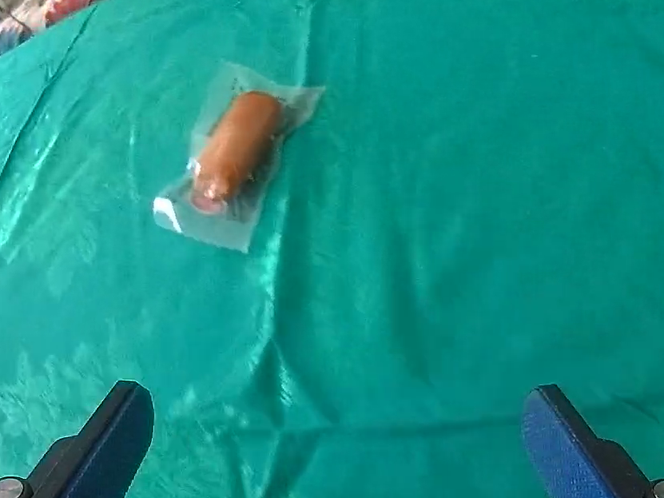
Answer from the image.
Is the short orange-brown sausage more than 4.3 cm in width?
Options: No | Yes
No
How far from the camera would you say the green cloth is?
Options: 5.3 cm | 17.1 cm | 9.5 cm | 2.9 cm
17.1 cm
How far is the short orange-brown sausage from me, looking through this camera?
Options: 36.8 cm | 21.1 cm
21.1 cm
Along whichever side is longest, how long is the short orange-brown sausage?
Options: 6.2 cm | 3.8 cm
6.2 cm
